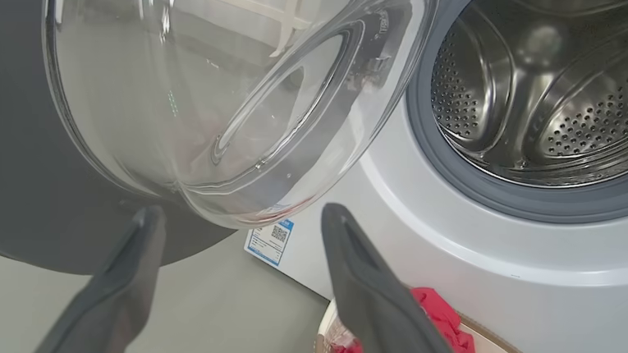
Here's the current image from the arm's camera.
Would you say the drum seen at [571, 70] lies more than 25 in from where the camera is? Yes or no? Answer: Yes
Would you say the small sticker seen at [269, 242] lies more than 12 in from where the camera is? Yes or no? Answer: Yes
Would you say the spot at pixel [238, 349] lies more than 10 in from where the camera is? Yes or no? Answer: Yes
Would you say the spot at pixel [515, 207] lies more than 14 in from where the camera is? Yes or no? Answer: Yes
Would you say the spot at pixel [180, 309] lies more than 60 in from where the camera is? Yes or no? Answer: No
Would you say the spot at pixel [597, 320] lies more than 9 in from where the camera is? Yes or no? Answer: Yes
